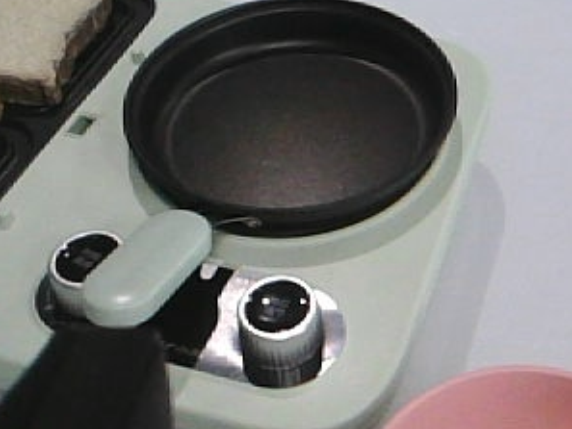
<question>Would point column 99, row 47 be more than 1.2 metres from the camera in this shot? True or false?</question>
<answer>False.</answer>
<question>How far is point column 443, row 95 from where the picture was taken?</question>
<answer>The distance between the camera and point column 443, row 95 comes out to 0.456 metres.</answer>
<question>Give the depth of point column 359, row 145 relative to the camera.</question>
<answer>The image puts point column 359, row 145 at a depth of 0.467 metres.</answer>
<question>Please compute the straight-line distance between point column 253, row 326 and point column 359, row 145.</question>
<answer>Taking depth into account, point column 253, row 326 and point column 359, row 145 are 0.131 metres apart.</answer>
<question>Pick the nearer of point column 253, row 326 and point column 259, row 50.</question>
<answer>Between point column 253, row 326 and point column 259, row 50, the one more in the foreground is point column 253, row 326.</answer>
<question>How far is point column 39, row 47 from where the picture was taken?</question>
<answer>From the viewpoint of this photo, point column 39, row 47 is 0.511 metres away.</answer>
